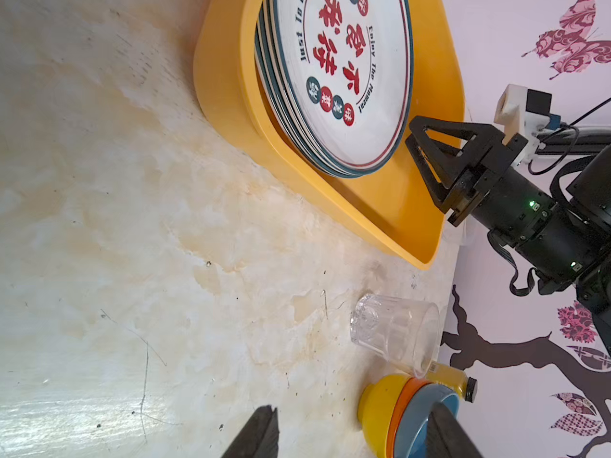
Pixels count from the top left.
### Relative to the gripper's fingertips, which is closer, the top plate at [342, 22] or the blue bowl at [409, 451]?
the top plate

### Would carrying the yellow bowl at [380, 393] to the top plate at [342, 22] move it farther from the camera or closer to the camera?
closer

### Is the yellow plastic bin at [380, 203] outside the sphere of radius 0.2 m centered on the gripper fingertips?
yes

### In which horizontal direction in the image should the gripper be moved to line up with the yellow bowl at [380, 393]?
right

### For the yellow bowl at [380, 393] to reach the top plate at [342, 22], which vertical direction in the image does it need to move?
up

